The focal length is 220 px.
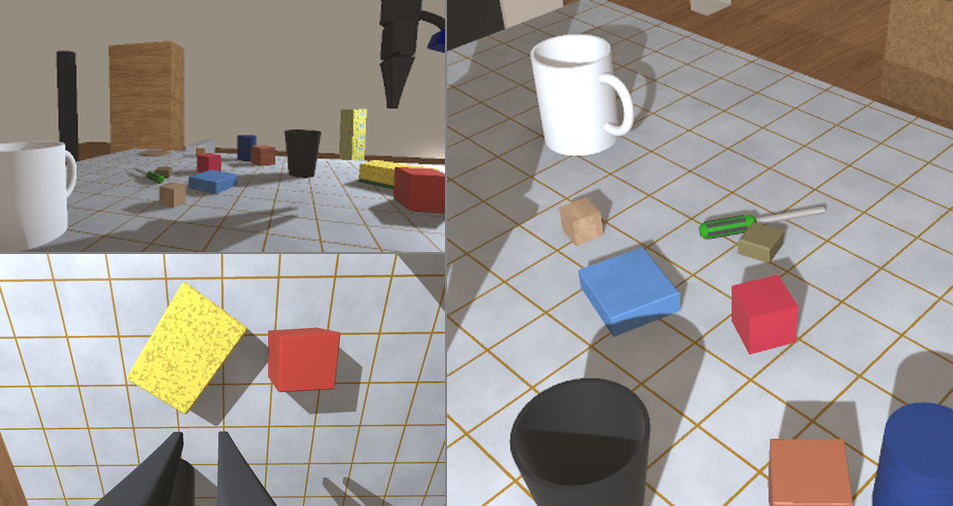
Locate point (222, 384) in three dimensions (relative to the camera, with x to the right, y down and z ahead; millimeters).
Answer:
(0, 5, 246)

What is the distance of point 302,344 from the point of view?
181 millimetres

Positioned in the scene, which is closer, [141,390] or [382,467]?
[141,390]

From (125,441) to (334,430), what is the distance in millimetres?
259

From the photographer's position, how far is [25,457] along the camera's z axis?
10.92 inches

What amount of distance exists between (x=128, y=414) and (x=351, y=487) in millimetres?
307

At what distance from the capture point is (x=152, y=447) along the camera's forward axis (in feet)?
0.895

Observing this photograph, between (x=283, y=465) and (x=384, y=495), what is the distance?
151 millimetres

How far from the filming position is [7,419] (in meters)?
0.260

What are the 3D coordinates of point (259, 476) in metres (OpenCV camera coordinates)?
(0.048, 0.128, 0.287)

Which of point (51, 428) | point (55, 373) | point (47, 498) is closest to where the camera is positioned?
point (55, 373)

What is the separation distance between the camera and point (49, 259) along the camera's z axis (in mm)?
206

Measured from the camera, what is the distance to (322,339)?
18.0 cm

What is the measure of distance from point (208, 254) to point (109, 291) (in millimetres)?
106

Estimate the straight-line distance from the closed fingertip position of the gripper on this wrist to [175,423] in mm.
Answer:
163

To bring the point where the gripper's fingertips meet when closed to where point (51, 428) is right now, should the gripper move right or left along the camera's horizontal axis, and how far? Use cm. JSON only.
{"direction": "left", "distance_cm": 19.8}

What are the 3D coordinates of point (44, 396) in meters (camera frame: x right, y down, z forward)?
(-0.206, 0.019, 0.251)

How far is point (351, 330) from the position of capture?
227 millimetres

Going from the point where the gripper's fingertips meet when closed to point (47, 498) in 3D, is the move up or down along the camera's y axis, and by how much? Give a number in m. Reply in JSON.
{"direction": "down", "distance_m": 0.133}

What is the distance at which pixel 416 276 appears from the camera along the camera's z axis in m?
0.211

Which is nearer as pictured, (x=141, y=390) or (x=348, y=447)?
(x=141, y=390)

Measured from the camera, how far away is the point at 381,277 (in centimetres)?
21.1

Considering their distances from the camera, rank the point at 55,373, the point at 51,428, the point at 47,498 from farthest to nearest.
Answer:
1. the point at 47,498
2. the point at 51,428
3. the point at 55,373

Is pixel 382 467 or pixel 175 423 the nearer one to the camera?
pixel 175 423

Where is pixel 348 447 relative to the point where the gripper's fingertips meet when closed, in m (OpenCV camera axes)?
(0.170, 0.057, 0.165)

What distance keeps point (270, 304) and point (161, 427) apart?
18.7 centimetres

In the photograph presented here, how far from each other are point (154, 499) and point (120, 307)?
20.9 centimetres
